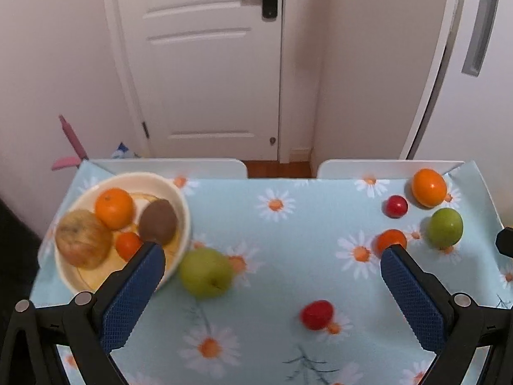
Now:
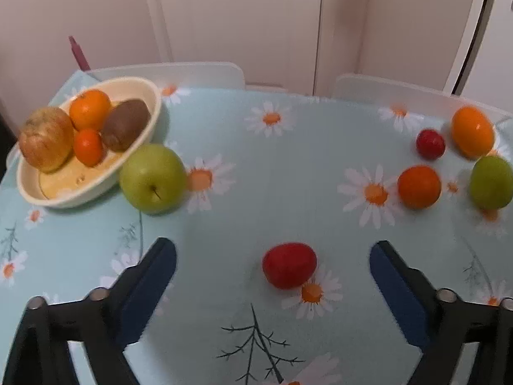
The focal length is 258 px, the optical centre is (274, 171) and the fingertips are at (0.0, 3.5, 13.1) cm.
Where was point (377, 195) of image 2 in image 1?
[363, 254]
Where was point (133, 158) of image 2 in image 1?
[189, 261]
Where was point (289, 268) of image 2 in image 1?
[320, 318]
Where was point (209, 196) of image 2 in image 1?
[247, 276]
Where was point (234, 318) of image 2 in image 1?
[289, 354]
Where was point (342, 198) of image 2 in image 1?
[339, 261]
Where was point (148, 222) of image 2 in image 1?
[205, 303]
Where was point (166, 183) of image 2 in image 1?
[223, 278]
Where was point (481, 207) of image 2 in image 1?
[439, 246]
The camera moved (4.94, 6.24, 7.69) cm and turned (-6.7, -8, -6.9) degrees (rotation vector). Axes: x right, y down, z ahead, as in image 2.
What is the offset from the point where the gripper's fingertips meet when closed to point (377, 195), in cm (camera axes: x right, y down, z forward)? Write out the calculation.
In image 1: (363, 254)
Lens distortion: too large to triangulate
Depth by eye ≈ 20.5 cm
Right of the camera ≈ 8.7 cm
Down from the camera ≈ 2.0 cm
From the fingertips = (right, down, depth) - fingertips = (8.7, 2.0, 20.5) - (0.0, 3.5, 13.1) = (8.7, -1.5, 7.4) cm
Between the fingers? no
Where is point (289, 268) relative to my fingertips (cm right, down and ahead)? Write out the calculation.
In image 1: (320, 318)
Lens distortion: too large to triangulate
Depth by eye ≈ 14.4 cm
Right of the camera ≈ 0.9 cm
Down from the camera ≈ 5.8 cm
From the fingertips = (right, down, depth) - fingertips = (0.9, 5.8, 14.4) - (0.0, 3.5, 13.1) = (0.9, 2.3, 1.3) cm
Between the fingers? no
